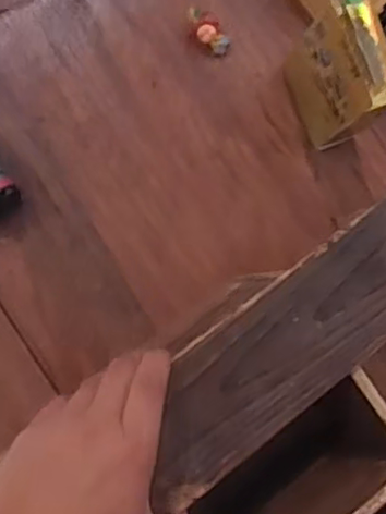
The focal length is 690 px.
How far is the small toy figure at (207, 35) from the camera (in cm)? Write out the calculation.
Endpoints: (191, 7), (223, 56)
Physical size ≈ 5.6 cm
Size in pixels = √((223 - 191)² + (56 - 7)²) = 59 px
Distance from the camera = focal length × physical size / size in pixels = 690 × 5.6 / 59 = 65.5 cm
